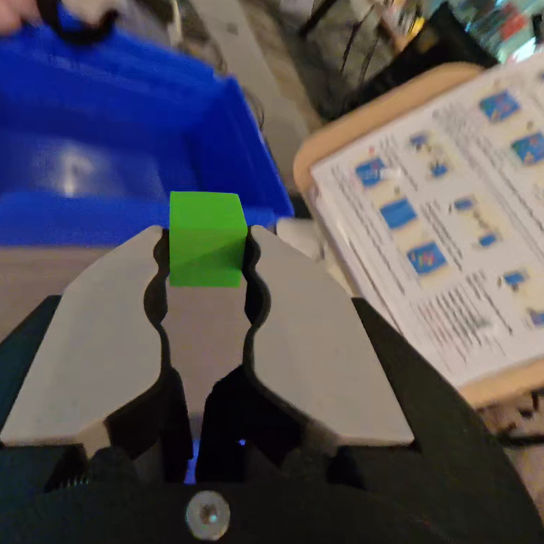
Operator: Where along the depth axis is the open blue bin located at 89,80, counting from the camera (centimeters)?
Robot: The camera is 37.3 cm from the open blue bin located at 89,80.
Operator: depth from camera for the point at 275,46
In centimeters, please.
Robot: Close to 305.0 cm.
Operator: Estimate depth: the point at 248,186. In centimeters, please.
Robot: Looks like 45.0 cm.
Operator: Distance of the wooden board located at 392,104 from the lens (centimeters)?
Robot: Roughly 46.6 cm from the viewpoint.
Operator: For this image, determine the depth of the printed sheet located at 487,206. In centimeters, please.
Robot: It's roughly 43.7 cm from the lens.
